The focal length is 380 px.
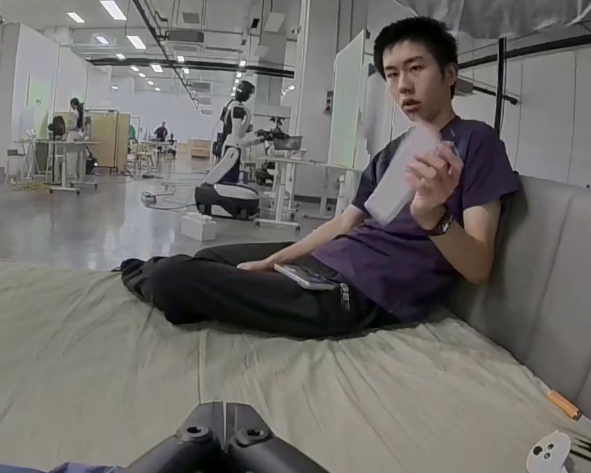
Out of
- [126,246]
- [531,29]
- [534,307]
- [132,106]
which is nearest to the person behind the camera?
[534,307]

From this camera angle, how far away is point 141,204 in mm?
4536

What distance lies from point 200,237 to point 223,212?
100.0 cm

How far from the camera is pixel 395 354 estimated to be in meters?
0.689

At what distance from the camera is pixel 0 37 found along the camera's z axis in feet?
15.096

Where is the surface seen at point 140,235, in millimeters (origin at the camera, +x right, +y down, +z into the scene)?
(-1388, -15, 3252)

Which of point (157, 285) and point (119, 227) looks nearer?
point (157, 285)

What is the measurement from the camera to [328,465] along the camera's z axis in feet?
1.316

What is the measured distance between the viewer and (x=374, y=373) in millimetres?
616

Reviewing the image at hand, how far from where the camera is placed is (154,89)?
5.895 meters

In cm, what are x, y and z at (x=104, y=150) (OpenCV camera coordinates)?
(-307.5, -143.6, 562.8)

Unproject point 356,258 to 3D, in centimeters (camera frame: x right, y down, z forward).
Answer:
(13.3, 4.7, 83.9)

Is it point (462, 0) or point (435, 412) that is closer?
point (435, 412)

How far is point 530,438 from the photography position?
0.462 m

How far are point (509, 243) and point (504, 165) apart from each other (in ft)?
0.534

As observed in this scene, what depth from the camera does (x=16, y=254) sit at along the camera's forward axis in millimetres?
2311

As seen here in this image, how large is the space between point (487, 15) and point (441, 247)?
785 millimetres

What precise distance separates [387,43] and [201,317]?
2.475 feet

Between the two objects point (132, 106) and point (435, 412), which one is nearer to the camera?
point (435, 412)

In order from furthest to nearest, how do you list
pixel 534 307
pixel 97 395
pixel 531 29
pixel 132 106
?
pixel 132 106 > pixel 531 29 > pixel 534 307 > pixel 97 395

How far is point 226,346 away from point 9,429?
1.252ft

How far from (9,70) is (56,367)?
6832mm

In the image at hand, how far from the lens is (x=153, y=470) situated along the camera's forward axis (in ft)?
0.234
